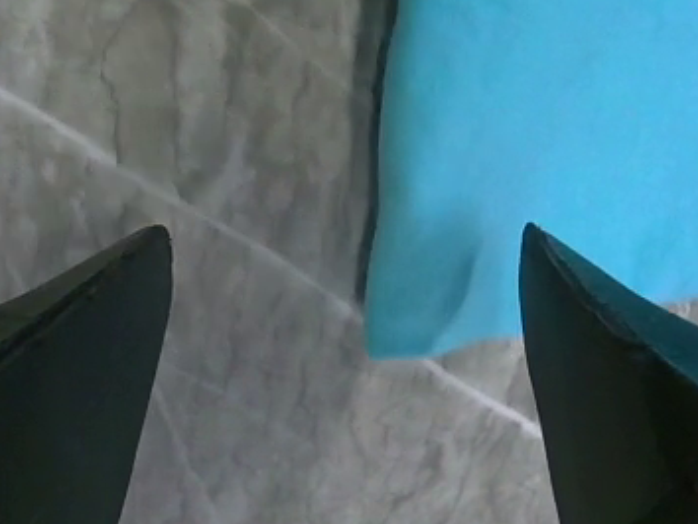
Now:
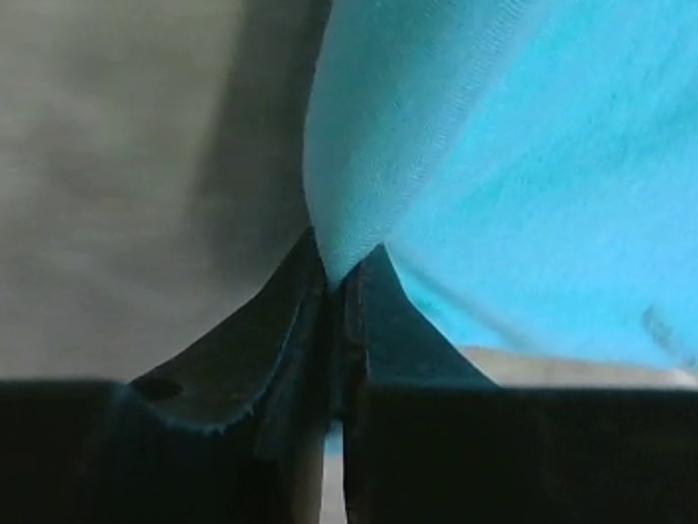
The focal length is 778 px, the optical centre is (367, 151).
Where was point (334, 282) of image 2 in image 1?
on the gripper
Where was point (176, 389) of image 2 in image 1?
on the gripper
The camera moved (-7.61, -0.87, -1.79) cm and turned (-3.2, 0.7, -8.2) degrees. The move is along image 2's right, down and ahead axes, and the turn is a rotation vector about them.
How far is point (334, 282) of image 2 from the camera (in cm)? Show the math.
Match in image 1: it moves with the camera, so can't triangulate
Depth ≈ 11.4 cm
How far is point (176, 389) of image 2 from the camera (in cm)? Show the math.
Match in image 1: it moves with the camera, so can't triangulate
Depth ≈ 7.5 cm
